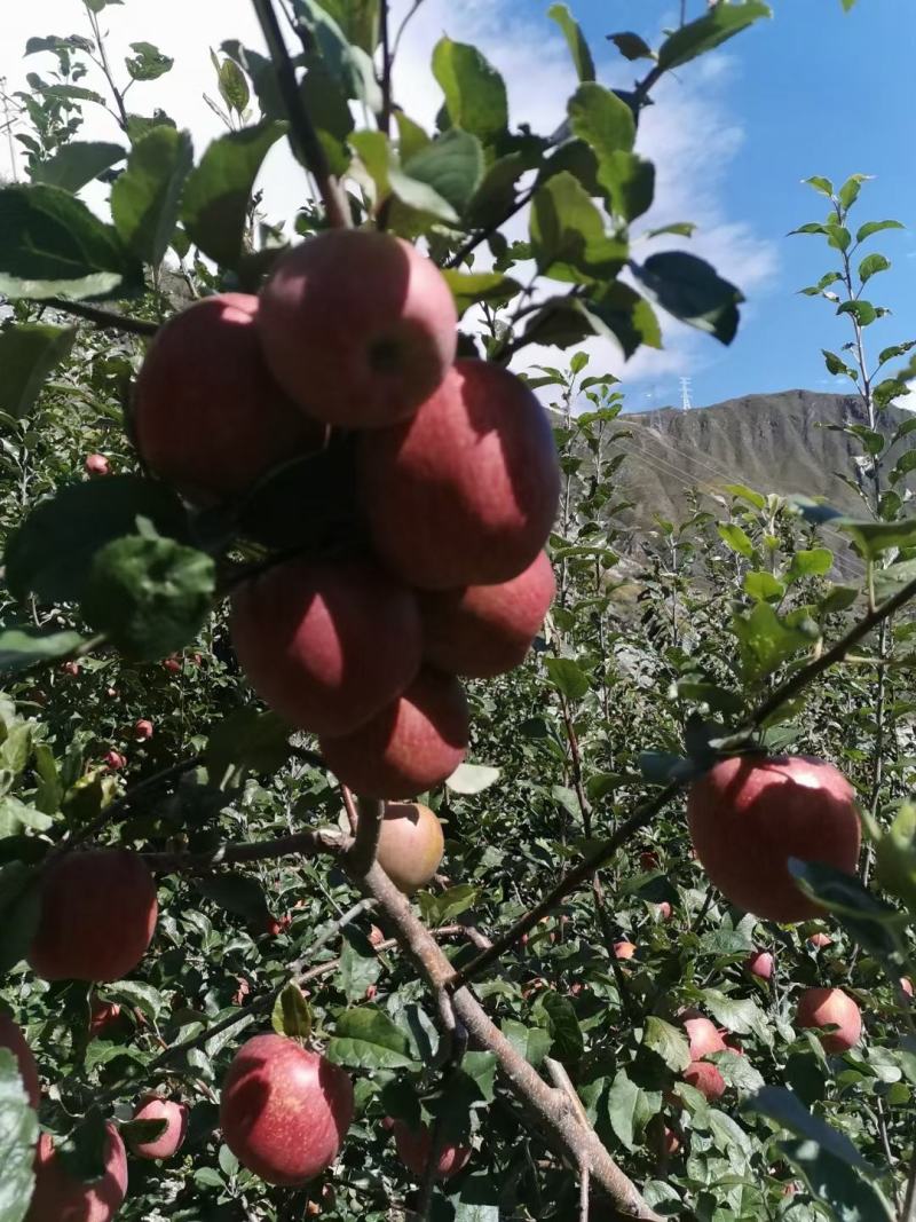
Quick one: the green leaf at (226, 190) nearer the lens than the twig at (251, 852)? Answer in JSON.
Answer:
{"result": true}
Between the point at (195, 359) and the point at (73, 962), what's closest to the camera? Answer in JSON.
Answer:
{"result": "point at (195, 359)"}
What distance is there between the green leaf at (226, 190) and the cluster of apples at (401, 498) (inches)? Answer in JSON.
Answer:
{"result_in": 5.8}
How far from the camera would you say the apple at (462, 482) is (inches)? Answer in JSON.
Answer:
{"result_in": 16.5}
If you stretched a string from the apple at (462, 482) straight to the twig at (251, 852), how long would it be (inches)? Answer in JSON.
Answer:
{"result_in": 10.7}
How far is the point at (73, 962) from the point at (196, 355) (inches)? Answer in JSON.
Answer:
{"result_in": 14.9}
